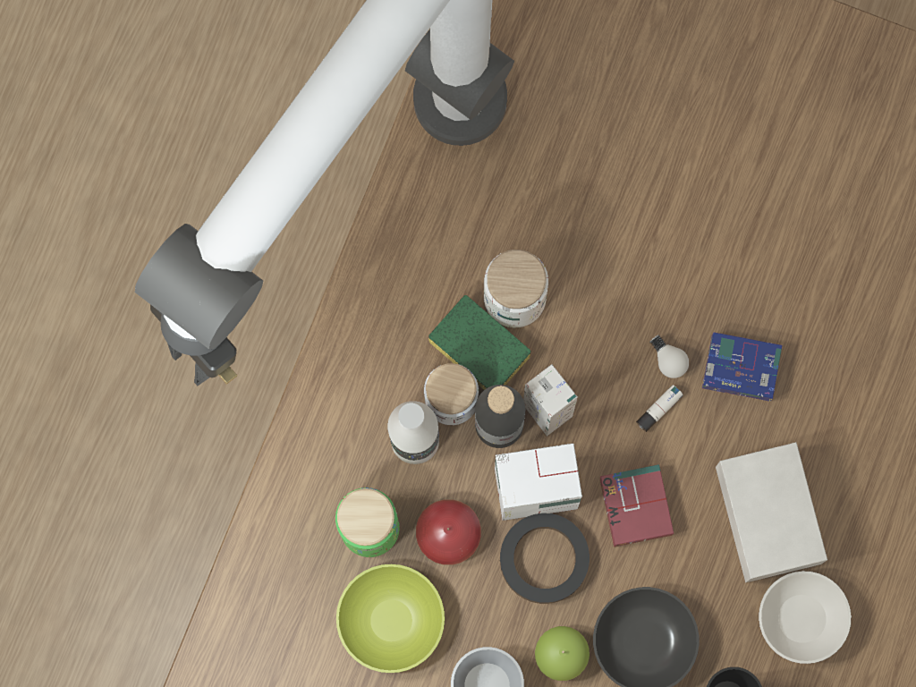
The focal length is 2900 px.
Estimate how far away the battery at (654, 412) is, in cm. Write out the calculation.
True span ≈ 6.7 cm
Opposite edges: (640, 427), (678, 389)
Span in pixels = √((678 - 640)² + (427 - 389)²) = 54 px
Depth = focal length × true span / span in pixels = 2900 × 6.7 / 54 = 359.8 cm
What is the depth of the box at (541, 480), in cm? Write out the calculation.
True span ≈ 9.6 cm
Opposite edges: (497, 488), (578, 475)
Span in pixels = √((578 - 497)² + (488 - 475)²) = 82 px
Depth = focal length × true span / span in pixels = 2900 × 9.6 / 82 = 339.5 cm
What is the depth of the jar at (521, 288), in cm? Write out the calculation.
True span ≈ 7.5 cm
Opposite edges: (484, 288), (547, 288)
Span in pixels = 547 - 484 = 63 px
Depth = focal length × true span / span in pixels = 2900 × 7.5 / 63 = 345.2 cm
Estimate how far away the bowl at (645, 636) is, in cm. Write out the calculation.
True span ≈ 12.7 cm
Opposite edges: (593, 636), (698, 636)
Span in pixels = 698 - 593 = 105 px
Depth = focal length × true span / span in pixels = 2900 × 12.7 / 105 = 350.8 cm
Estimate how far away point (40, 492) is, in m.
4.30
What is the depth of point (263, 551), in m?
3.57
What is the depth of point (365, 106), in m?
2.94
